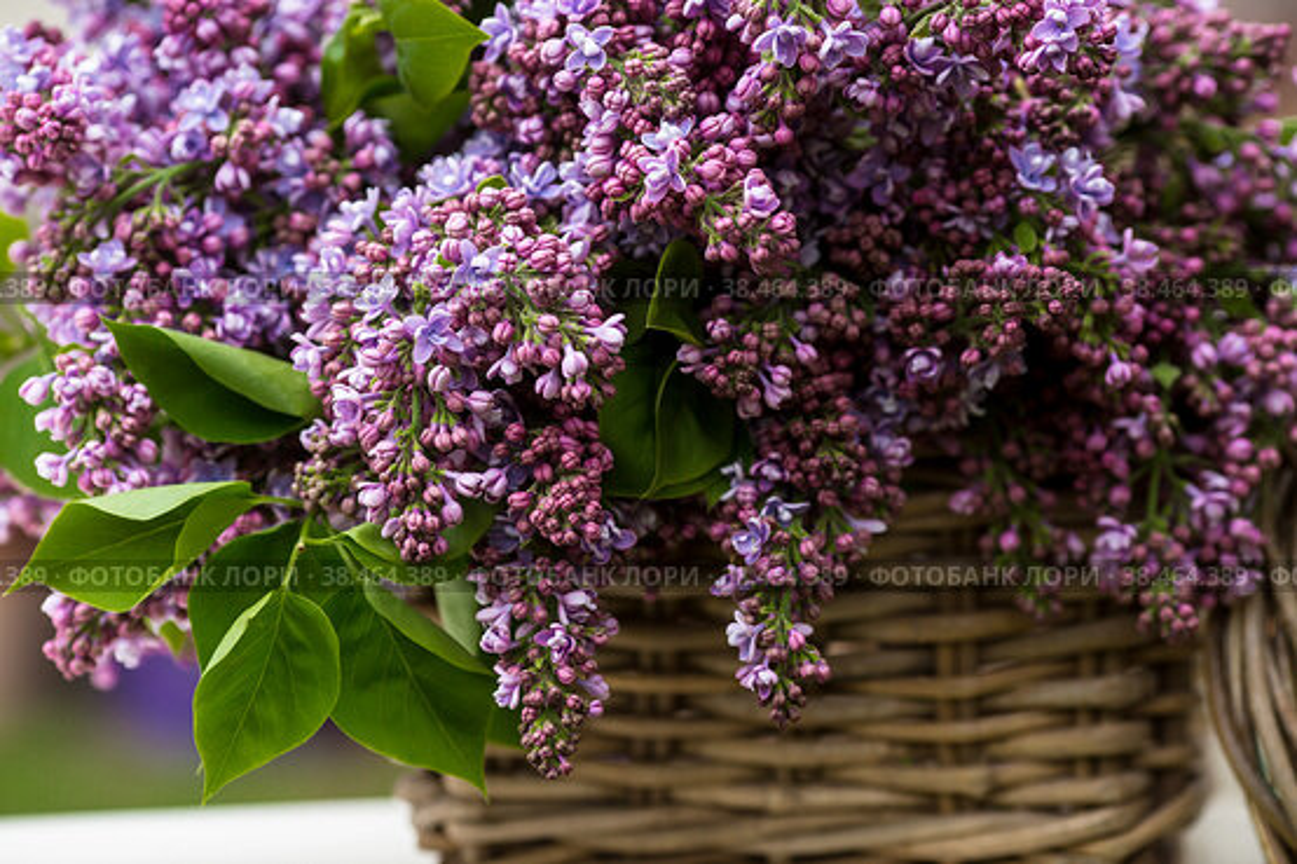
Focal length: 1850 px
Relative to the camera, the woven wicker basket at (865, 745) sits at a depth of 610 mm.
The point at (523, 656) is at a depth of 507 mm.
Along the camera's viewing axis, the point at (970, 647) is 608 mm out.
